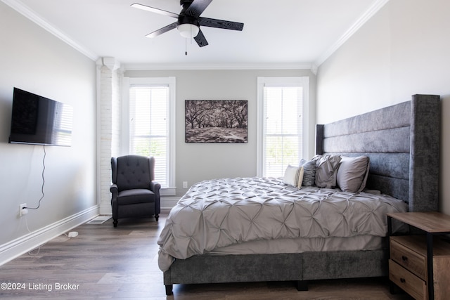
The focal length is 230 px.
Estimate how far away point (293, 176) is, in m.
2.805
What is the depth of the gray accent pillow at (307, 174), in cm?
281.8
